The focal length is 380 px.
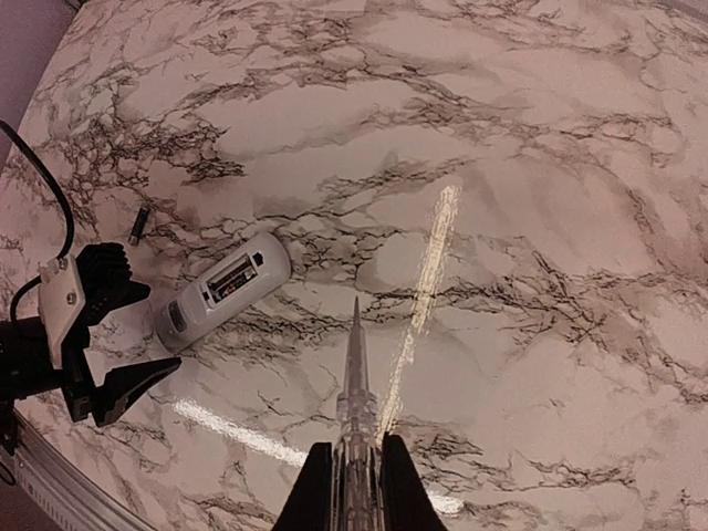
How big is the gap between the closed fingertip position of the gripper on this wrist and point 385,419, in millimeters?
193

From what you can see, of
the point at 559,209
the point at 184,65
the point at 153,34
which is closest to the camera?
the point at 559,209

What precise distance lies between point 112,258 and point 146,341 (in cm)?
16.6

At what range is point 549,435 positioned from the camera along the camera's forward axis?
0.240 m

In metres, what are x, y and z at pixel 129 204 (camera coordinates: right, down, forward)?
(-0.234, -0.064, 0.366)

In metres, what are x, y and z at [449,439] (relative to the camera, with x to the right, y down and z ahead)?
(0.078, 0.132, 0.258)

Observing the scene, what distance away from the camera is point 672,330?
0.737 feet

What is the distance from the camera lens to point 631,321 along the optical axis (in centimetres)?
23.6

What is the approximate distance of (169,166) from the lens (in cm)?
36.0

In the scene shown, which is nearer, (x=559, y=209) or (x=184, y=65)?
(x=559, y=209)

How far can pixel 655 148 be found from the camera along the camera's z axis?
0.247 m

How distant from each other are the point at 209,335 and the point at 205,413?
7.1cm

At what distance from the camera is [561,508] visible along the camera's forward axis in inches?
8.87

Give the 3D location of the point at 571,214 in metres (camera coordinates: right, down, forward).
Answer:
(0.176, -0.038, 0.261)

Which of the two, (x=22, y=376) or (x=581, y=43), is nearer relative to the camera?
(x=22, y=376)

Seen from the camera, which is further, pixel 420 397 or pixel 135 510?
pixel 135 510

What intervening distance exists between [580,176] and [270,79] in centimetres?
29.9

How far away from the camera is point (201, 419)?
30.8 centimetres

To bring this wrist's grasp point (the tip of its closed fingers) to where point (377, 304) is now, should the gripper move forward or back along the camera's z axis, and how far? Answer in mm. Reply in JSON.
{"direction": "forward", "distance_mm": 193}

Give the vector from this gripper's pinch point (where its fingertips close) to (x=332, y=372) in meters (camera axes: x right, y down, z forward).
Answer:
(-0.012, 0.033, 0.193)

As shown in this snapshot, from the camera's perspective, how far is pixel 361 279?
0.962 ft

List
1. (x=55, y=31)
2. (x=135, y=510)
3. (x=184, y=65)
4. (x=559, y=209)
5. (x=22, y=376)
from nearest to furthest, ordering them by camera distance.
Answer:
1. (x=22, y=376)
2. (x=559, y=209)
3. (x=135, y=510)
4. (x=184, y=65)
5. (x=55, y=31)

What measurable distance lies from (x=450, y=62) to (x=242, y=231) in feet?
0.791

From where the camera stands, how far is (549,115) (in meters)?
0.275

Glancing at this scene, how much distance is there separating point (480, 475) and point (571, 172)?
0.814 feet

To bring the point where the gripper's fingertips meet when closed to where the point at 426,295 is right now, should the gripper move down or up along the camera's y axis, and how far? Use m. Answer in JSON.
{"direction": "up", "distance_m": 0.026}

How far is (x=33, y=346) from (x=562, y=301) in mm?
382
